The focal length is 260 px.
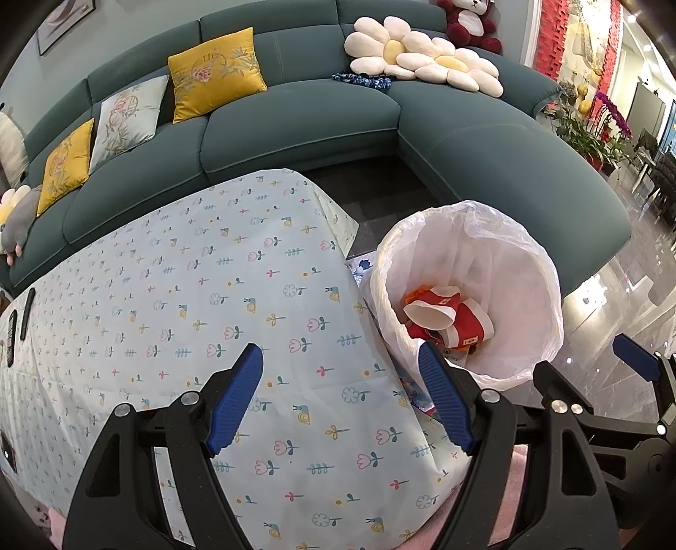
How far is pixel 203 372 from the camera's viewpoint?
24.5 centimetres

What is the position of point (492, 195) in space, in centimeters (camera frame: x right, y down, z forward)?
(35.3, -18.3, 50.6)

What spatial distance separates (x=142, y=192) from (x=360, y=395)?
891 millimetres

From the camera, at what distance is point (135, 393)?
0.734 ft

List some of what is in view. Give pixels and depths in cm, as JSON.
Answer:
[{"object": "floral tablecloth", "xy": [190, 296], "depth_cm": 30.1}]

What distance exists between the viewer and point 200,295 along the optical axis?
301 millimetres

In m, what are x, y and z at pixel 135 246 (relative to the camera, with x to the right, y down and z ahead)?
(-0.367, -0.051, 0.362)

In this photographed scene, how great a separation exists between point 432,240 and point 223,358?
0.314 metres

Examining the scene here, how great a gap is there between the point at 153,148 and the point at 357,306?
0.956 meters

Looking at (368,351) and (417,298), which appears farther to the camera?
(417,298)

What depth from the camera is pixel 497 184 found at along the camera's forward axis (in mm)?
497

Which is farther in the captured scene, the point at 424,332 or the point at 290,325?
the point at 424,332

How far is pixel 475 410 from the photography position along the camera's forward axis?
0.228ft

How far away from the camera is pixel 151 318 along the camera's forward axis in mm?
283

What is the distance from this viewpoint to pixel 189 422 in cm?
6.2

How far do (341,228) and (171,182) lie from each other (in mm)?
603

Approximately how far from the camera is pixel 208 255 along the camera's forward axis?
0.337m

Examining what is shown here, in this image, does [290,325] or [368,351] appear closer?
[368,351]
